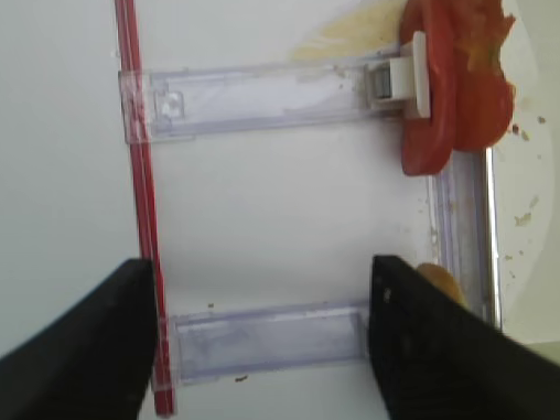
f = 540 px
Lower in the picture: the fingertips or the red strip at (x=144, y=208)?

the fingertips

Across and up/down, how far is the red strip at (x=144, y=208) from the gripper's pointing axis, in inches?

2.5 in left, then 2.3 in down

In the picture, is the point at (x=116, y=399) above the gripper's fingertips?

no

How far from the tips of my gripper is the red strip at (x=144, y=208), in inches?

about 7.6 in

